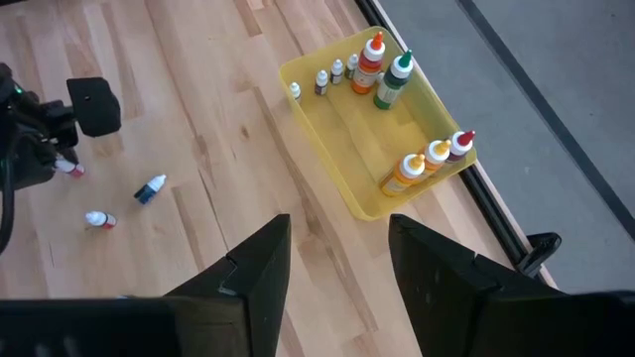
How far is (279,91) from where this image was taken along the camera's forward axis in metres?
0.521

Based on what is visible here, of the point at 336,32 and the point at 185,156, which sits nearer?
the point at 185,156

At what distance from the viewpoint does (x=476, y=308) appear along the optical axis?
0.064 meters

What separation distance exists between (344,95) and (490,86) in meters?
1.405

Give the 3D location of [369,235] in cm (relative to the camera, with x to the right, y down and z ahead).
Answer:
(7.7, 8.5, 45.8)

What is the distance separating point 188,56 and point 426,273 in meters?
0.551

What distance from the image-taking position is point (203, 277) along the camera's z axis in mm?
65

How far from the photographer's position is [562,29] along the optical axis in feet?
5.838

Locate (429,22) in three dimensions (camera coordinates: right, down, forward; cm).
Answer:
(61.3, -82.4, 172.3)

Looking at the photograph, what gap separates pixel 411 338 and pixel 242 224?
270 millimetres

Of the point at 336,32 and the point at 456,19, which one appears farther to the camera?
the point at 456,19

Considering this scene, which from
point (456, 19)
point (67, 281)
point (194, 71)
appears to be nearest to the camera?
point (67, 281)

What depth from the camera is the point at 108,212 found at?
44.1 cm

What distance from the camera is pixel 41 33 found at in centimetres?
52.2

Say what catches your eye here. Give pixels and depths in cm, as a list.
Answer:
- tray [349, 149]: 49.8 cm

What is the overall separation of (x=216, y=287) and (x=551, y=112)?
1.973 metres

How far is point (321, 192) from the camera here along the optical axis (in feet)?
1.553

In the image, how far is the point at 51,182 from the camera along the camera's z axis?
0.447m
